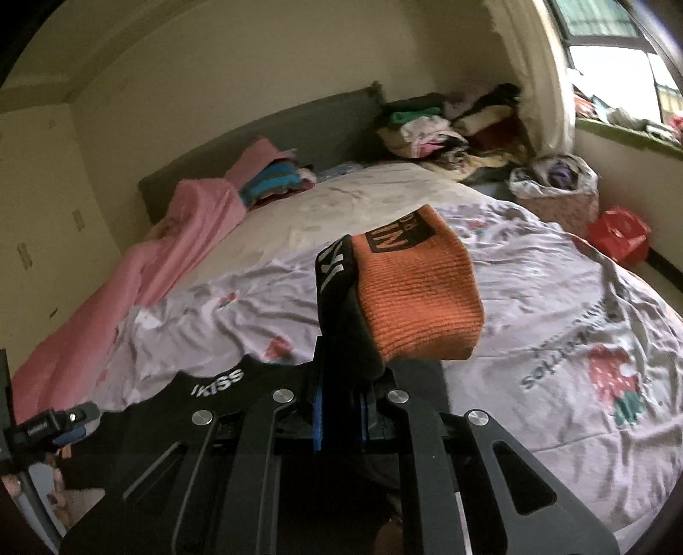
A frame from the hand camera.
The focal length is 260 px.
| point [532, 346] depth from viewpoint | 24.1 centimeters |
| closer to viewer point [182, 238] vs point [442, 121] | Point [182, 238] |
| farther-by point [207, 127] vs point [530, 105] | 69.2 centimeters |
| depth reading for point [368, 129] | 170.8 centimeters |
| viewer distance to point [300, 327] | 42.0 centimeters |
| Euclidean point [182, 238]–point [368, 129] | 148.7 centimeters |
